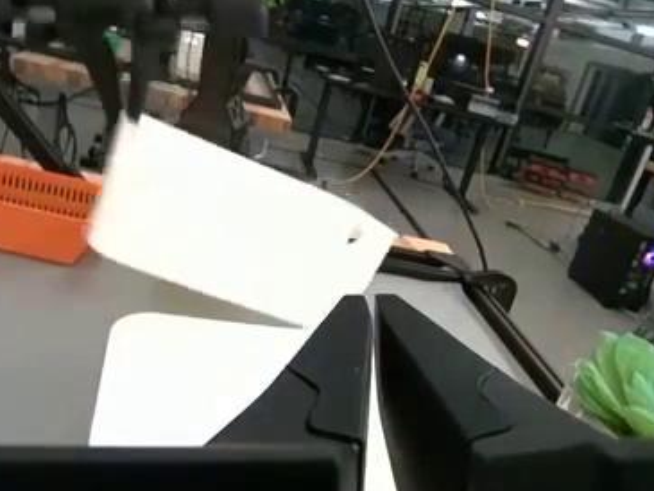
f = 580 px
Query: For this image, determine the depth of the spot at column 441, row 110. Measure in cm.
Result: 407.3 cm
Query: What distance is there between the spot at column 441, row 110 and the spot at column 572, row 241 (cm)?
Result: 132.4 cm
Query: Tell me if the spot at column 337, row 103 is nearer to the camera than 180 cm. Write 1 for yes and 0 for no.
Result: 0
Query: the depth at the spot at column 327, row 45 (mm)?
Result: 4166 mm
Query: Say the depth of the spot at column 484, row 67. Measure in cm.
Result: 428.5 cm
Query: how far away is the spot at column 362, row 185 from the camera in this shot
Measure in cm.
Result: 396.7 cm
